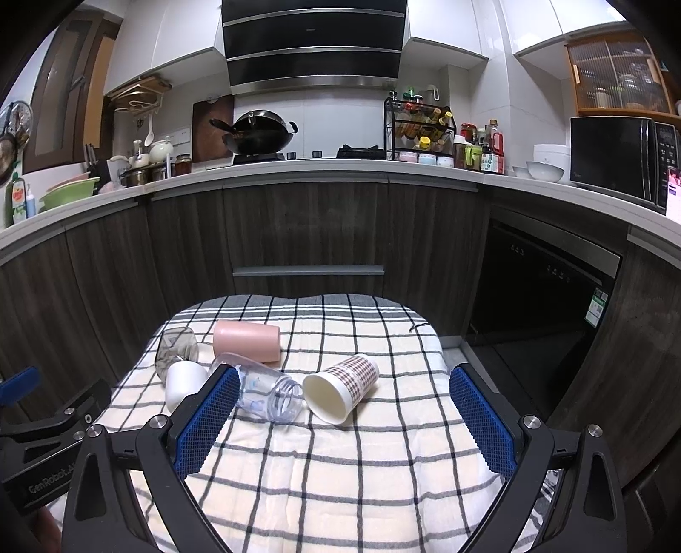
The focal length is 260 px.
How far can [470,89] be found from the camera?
979 mm

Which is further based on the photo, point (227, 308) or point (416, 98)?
point (416, 98)

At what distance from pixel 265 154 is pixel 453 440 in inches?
45.95

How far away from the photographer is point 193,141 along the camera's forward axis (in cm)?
115.7

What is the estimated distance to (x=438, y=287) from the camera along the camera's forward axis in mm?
1018

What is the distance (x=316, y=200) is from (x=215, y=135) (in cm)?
91.4

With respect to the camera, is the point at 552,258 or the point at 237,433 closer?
the point at 237,433

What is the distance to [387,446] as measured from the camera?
0.28 meters

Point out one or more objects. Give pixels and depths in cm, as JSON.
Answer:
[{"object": "paper cup", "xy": [342, 389], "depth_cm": 28.9}, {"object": "cloth", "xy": [340, 468], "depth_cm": 24.8}, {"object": "pink cup", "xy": [247, 340], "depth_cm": 38.3}]

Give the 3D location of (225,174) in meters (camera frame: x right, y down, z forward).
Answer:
(-0.412, -0.408, 0.771)

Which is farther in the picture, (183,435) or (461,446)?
(461,446)

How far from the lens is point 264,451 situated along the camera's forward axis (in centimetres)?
26.0

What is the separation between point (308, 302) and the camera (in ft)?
1.99

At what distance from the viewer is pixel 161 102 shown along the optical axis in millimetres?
975

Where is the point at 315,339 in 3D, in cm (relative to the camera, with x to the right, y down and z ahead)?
(-5.5, 8.8, 48.2)

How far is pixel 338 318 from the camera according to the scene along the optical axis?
548mm

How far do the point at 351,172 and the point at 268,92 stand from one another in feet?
2.89

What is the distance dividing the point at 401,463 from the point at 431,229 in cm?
83.1
